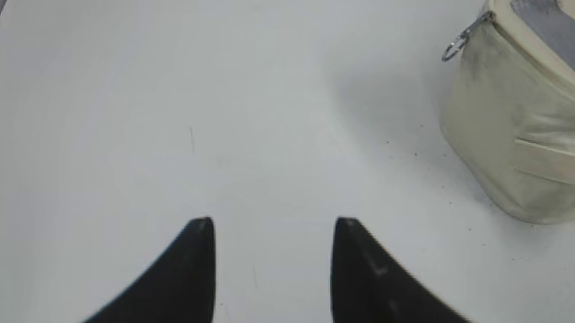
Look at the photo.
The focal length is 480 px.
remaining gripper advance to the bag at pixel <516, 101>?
0.230 m.
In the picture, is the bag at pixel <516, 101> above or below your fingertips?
Above.
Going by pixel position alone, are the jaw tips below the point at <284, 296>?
No.
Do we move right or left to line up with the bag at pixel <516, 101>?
Right.
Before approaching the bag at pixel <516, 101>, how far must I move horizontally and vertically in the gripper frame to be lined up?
0.178 m right, 0.038 m down.
